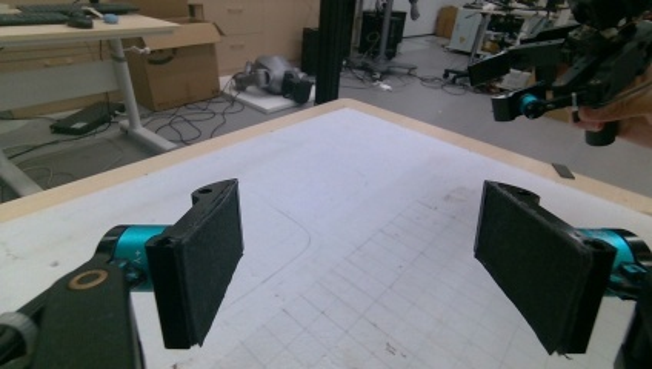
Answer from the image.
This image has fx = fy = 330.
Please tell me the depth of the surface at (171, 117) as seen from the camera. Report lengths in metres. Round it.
2.15 m
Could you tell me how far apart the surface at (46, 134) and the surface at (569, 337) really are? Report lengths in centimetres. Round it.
241 cm
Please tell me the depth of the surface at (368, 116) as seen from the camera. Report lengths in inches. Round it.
26 in
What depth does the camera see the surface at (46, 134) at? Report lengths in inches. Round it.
72 in
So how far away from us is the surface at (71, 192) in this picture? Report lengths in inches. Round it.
15 in
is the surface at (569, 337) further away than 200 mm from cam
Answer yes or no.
No
